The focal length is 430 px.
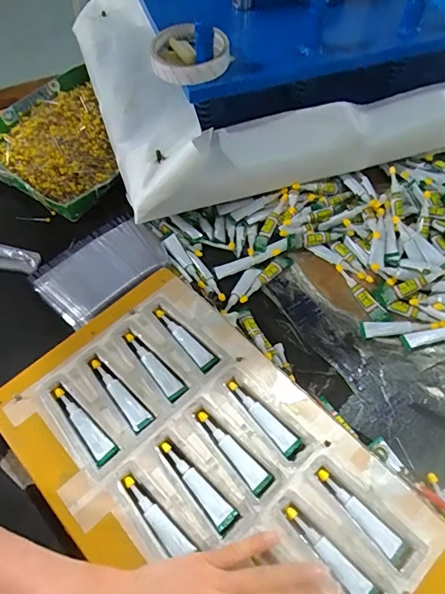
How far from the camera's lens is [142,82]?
59.5 cm

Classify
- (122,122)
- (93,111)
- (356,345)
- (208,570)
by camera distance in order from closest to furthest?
(208,570), (356,345), (122,122), (93,111)

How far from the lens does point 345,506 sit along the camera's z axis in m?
0.361

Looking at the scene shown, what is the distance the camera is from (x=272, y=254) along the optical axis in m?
0.529

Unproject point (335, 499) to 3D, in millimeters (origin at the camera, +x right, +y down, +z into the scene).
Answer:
(95, 170, 358)

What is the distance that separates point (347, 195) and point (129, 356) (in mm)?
354

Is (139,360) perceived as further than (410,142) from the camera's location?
No

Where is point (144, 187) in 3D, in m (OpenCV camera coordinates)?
(-0.091, -0.129, 0.500)

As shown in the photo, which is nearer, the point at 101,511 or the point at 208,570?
the point at 208,570

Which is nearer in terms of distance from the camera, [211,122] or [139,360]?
[139,360]

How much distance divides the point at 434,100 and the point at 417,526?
1.700 feet

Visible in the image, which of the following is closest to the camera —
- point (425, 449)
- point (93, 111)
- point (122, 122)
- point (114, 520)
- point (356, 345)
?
point (114, 520)

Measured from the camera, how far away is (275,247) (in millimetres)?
532

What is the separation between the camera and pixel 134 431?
15.50 inches

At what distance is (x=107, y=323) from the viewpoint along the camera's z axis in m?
0.451

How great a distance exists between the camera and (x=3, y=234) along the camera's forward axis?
580mm

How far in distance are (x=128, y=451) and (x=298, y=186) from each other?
0.381 m

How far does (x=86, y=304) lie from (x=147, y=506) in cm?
22.9

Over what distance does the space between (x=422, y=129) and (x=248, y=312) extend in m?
0.343

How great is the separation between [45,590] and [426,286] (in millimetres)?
451

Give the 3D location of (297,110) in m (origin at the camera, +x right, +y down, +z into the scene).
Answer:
(0.091, -0.224, 0.513)

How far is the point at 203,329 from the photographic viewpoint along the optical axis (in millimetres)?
451

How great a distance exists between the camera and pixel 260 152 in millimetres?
524
